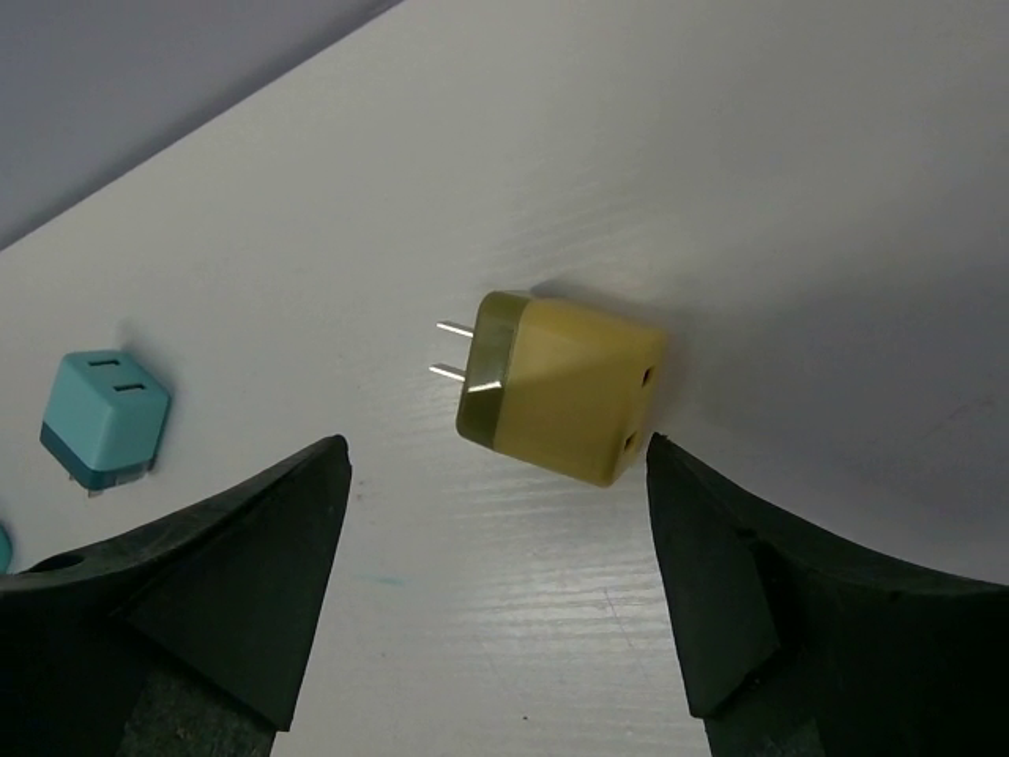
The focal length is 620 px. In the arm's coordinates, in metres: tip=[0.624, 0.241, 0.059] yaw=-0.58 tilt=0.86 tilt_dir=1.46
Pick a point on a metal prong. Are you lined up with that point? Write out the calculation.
Metal prong: at (439, 369)
Spot straight below the gripper: (516, 443)
Gap right in the picture ≈ -0.041 m
Gap up in the picture ≈ 0.014 m
Picture right, in the arm's axes = (cos(yaw), sin(yaw)) = (cos(-0.58), sin(-0.58)) = (0.836, -0.548)
Picture up, in the arm's axes = (-sin(yaw), cos(yaw)) = (0.548, 0.836)
Move = gap right · picture right + gap up · picture up = -0.041 · (0.836, -0.548) + 0.014 · (0.548, 0.836) = (-0.027, 0.034) m
Target = tip + move = (0.624, 0.241) + (-0.027, 0.034) = (0.597, 0.275) m
Length of the move = √((-0.027)² + 0.034²) = 0.043 m
Lined up (within 0.02 m)? 0.043 ≥ 0.02, so no
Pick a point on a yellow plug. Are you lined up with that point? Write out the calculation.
Yellow plug: at (558, 379)
Spot straight below the gripper: (516, 443)
Gap right in the picture ≈ 0.012 m
Gap up in the picture ≈ 0.017 m
Picture right, in the arm's axes = (cos(yaw), sin(yaw)) = (cos(-0.58), sin(-0.58)) = (0.836, -0.548)
Picture up, in the arm's axes = (-sin(yaw), cos(yaw)) = (0.548, 0.836)
Move = gap right · picture right + gap up · picture up = 0.012 · (0.836, -0.548) + 0.017 · (0.548, 0.836) = (0.019, 0.008) m
Target = tip + move = (0.624, 0.241) + (0.019, 0.008) = (0.643, 0.249) m
Length of the move = √(0.019² + 0.008²) = 0.021 m
Lined up (within 0.02 m)? 0.021 ≥ 0.02, so no
